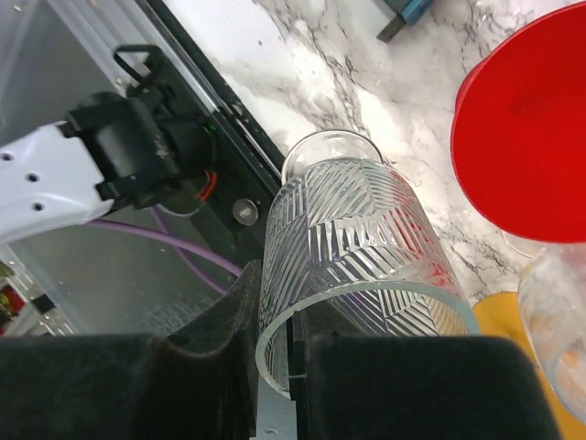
**Question:** closer to camera: the spot at pixel <443, 228> or the spot at pixel <146, 193>? Format: JSON
**Answer:** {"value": "spot at pixel <146, 193>"}

**Question:** What is the distance between the spot at pixel <163, 227> and the spot at pixel <443, 228>, measured point to point (cm)? Format: JSON
**Answer:** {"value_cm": 32.6}

**Question:** So how far away from us is the spot at pixel <188, 44> in this picture (cm)? Format: JSON
**Answer:** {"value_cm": 35.3}

**Question:** Distance between the spot at pixel <481, 32> and the spot at pixel <287, 129> please
In cm, please. Format: JSON
**Answer:** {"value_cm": 17.4}

